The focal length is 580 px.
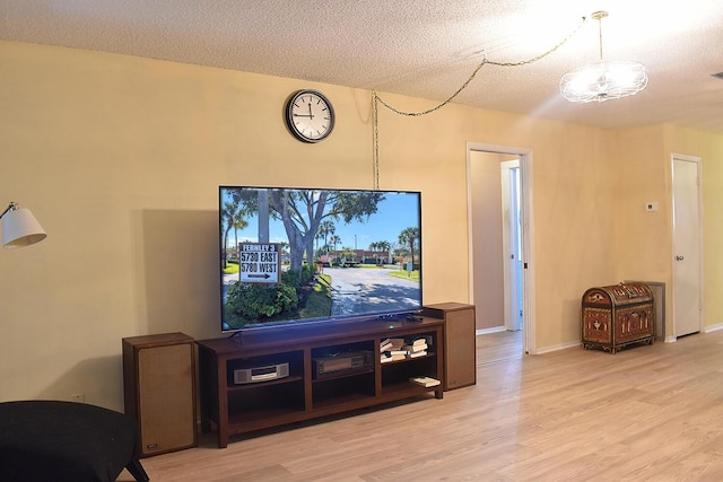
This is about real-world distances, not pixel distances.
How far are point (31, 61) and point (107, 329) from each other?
60.8 inches

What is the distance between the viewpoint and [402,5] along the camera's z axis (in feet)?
9.22

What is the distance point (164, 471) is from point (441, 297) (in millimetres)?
2557

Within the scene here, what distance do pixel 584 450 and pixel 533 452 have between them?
27 cm

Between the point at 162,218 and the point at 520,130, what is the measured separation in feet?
11.1

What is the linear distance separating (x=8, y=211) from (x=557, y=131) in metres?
4.78

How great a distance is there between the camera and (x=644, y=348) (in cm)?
564

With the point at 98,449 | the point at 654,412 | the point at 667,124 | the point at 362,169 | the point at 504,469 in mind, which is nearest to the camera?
the point at 98,449

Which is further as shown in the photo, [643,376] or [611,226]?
[611,226]

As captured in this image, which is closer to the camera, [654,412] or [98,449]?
[98,449]

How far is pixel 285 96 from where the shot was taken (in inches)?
157

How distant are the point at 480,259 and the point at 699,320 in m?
2.48

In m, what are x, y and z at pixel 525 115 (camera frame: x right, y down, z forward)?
(1.53, -1.17, 5.39)

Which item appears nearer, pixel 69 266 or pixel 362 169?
pixel 69 266

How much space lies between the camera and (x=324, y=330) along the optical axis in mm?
3715

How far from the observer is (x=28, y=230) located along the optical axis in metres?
2.49

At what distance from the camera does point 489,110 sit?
5.13m

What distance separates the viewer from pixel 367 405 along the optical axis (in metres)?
3.77

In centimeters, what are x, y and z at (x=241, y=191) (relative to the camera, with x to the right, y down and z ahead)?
(-70, -29, 339)

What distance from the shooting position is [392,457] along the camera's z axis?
10.0ft

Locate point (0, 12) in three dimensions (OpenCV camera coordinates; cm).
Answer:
(-171, -108, 275)

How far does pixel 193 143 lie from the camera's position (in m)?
3.63

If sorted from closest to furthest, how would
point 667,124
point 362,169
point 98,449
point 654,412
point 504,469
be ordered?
point 98,449
point 504,469
point 654,412
point 362,169
point 667,124
